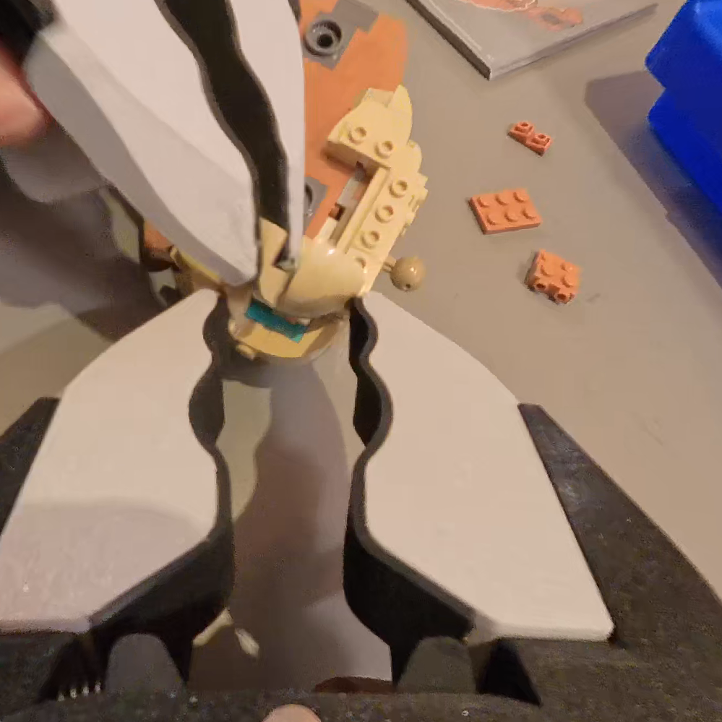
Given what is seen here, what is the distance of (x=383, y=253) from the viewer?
0.15m

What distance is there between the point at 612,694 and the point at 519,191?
0.657 feet

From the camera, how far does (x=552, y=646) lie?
0.217 ft

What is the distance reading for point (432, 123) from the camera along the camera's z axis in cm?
24.3

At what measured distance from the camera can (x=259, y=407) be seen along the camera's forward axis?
0.568ft

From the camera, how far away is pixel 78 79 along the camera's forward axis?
9.1 cm

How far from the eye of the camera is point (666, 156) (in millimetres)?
270

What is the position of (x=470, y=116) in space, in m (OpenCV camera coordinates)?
(0.044, -0.105, 0.250)

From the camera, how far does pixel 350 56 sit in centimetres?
16.3

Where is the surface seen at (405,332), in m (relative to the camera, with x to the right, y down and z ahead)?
(0.008, -0.006, 0.114)

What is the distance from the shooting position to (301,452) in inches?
6.74

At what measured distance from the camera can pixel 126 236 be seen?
0.603 feet

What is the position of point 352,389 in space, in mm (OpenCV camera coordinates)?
(-4, 8, 184)
